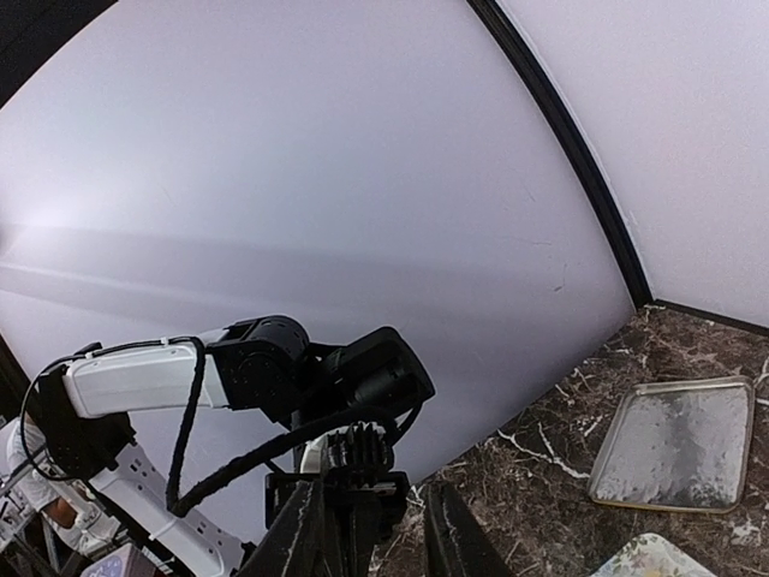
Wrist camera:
gripper advance needed to reach the square flower-patterned plate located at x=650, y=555 (inches): 3
the square flower-patterned plate side relative to gripper (left/right): right
